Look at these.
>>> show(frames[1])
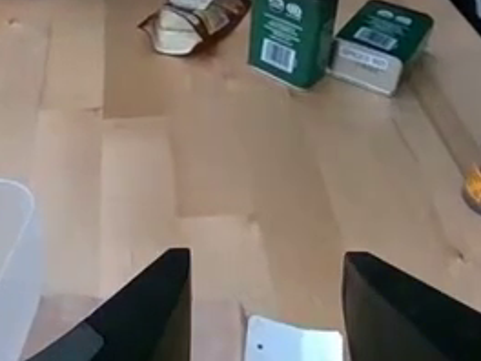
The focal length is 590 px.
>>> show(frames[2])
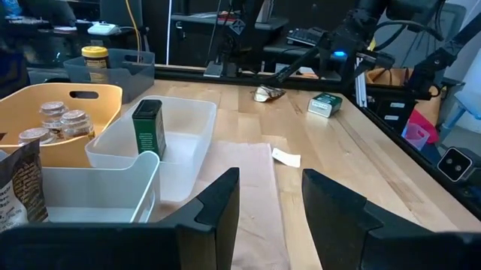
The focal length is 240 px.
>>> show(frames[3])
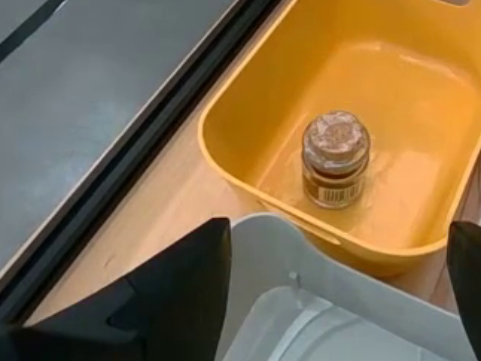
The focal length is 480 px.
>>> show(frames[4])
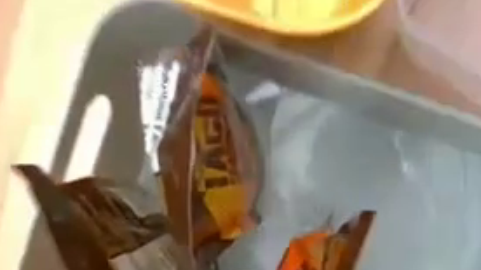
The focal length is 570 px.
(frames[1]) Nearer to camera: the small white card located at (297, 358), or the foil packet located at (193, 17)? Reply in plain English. In the comparison between the small white card located at (297, 358) and the foil packet located at (193, 17), the closer to the camera is the small white card.
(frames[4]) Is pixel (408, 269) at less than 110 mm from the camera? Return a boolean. false
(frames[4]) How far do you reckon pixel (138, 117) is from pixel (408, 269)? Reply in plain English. The 3D distance between pixel (138, 117) and pixel (408, 269) comes to 143 mm.
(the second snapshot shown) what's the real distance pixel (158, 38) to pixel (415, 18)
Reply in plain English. In the real scene, pixel (158, 38) and pixel (415, 18) are separated by 2982 mm, point to point.
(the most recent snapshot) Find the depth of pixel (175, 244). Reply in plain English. The distance between the camera and pixel (175, 244) comes out to 192 mm.
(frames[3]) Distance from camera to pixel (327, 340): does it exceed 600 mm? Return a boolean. false
